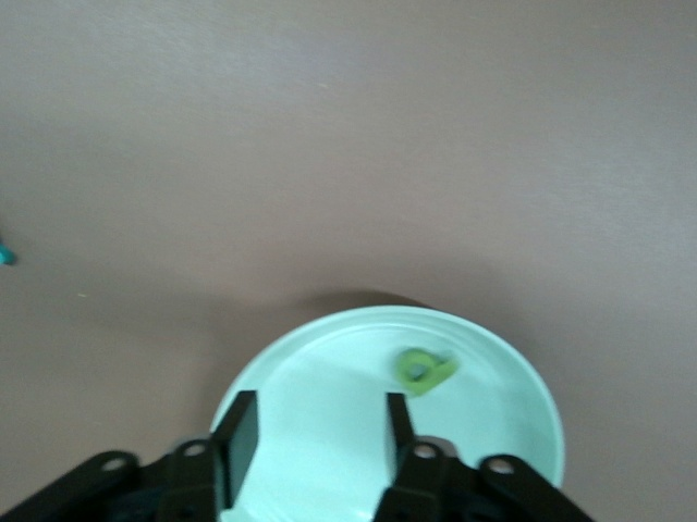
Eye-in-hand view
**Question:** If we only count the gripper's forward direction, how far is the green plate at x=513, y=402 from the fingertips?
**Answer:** 7.3 cm

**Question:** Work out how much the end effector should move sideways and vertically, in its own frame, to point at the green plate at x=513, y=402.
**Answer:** right: 10.5 cm, then down: 3.0 cm

